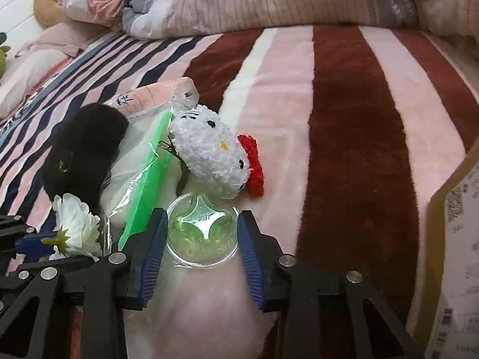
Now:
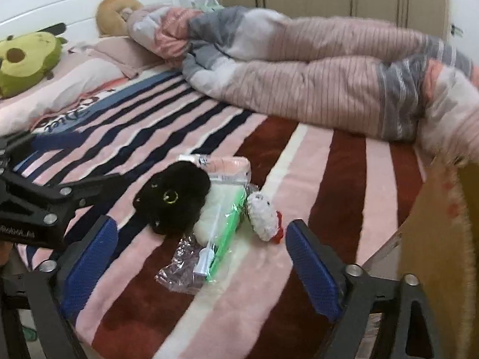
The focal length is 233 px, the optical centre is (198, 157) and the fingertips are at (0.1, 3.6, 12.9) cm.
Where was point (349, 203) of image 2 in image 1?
[369, 99]
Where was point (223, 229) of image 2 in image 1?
[135, 191]
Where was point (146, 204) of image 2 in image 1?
[47, 183]
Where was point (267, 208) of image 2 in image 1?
[211, 135]
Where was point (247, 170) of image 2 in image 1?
[187, 90]
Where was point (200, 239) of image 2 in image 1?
[104, 214]
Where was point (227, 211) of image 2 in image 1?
[144, 158]
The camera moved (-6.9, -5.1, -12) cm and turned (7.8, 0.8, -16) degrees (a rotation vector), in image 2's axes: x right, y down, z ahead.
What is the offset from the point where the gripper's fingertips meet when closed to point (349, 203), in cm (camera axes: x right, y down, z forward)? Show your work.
Match in image 1: (369, 99)
Lens distortion: too large to triangulate
Depth by eye ~ 27.0 cm
Right of the camera ~ 21.0 cm
Down from the camera ~ 6.4 cm
Offset = (right, down, depth) - fingertips = (21.0, 6.4, 27.0) - (0.1, 3.6, 12.9) = (20.9, 2.8, 14.1) cm
Between the fingers? no
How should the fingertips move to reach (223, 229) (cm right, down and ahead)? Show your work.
Match in image 1: (135, 191)
Lens distortion: small
Without the rotation = (135, 191) rotated by (-7.8, -0.8, 16) degrees = (118, 204)
Parallax in x = 118 - 223 = -105 px
Pixels from centre = 118 - 198 = -80 px
Depth = (focal length * move right - pixels from centre * move ahead) / parallax = (233 * (-6.9) - (-80) * (-12)) / (-105) = (-1607.7 - 960) / (-105) = -2567.7 / (-105) = 24.5 cm
Right of the camera ~ 2.7 cm
Down from the camera ~ 7.9 cm
Offset = (right, down, depth) - fingertips = (2.7, 7.9, 24.5) - (0.1, 3.6, 12.9) = (2.6, 4.3, 11.6) cm
Between the fingers? no
